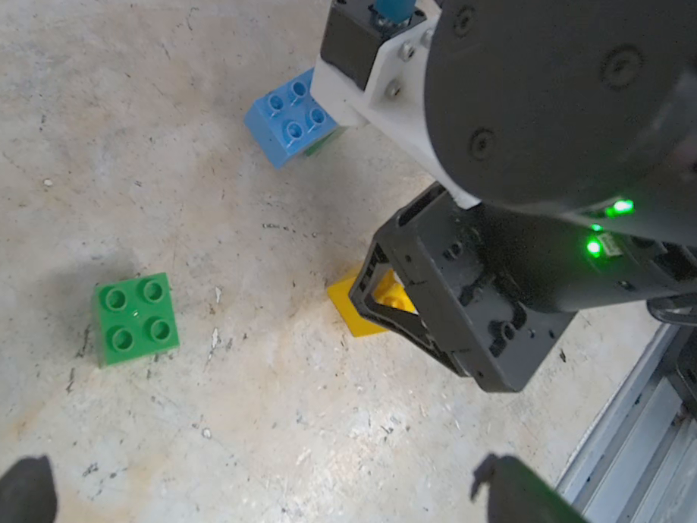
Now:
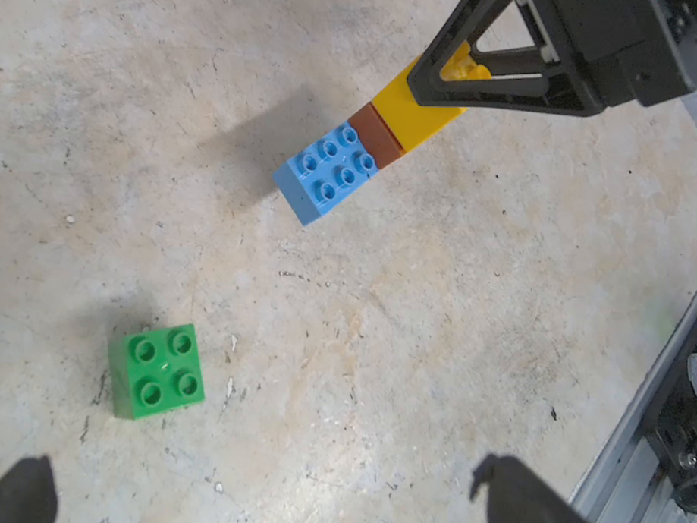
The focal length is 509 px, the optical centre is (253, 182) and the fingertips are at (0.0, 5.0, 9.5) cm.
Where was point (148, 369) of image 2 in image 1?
[119, 316]
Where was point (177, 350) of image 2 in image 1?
[148, 298]
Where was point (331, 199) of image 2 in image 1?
[299, 138]
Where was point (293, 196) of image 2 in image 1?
[266, 144]
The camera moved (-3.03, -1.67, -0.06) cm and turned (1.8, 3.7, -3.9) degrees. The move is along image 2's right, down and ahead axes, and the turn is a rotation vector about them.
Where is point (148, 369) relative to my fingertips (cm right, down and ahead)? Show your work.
Match in image 1: (119, 316)
Lens distortion: small
With the camera's turn undone = (119, 316) rotated by (-1.8, -3.7, 3.9) degrees = (72, 325)
Parallax in x = 72 − 148 = -76 px
Pixels from centre = 72 − 253 = -181 px
Depth = (focal length × move right − pixels from centre × move ahead) ÷ parallax = (509 × (-3.03) − (-181) × (-0.06)) ÷ (-76) = (-1542.27 − 10.86) ÷ (-76) = -1553.13 ÷ (-76) = 20.4 cm
Right of the camera ≈ -4.2 cm
Down from the camera ≈ 7.0 cm
Offset = (right, down, depth) − fingertips = (-4.2, 7.0, 20.4) − (0.0, 5.0, 9.5) = (-4.2, 2.0, 10.9) cm
If I closed now, would that point be between the fingertips? no
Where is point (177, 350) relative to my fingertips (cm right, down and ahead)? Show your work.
Match in image 1: (148, 298)
Lens distortion: small
With the camera's turn undone = (148, 298) rotated by (-1.8, -3.7, 3.9) degrees = (104, 308)
Parallax in x = 104 − 177 = -73 px
Pixels from centre = 104 − 253 = -149 px
Depth = (focal length × move right − pixels from centre × move ahead) ÷ parallax = (509 × (-3.03) − (-149) × (-0.06)) ÷ (-73) = (-1542.27 − 8.94) ÷ (-73) = -1551.21 ÷ (-73) = 21.2 cm
Right of the camera ≈ -3.2 cm
Down from the camera ≈ 6.5 cm
Offset = (right, down, depth) − fingertips = (-3.2, 6.5, 21.2) − (0.0, 5.0, 9.5) = (-3.2, 1.5, 11.7) cm
If I closed now, would that point be between the fingertips? no
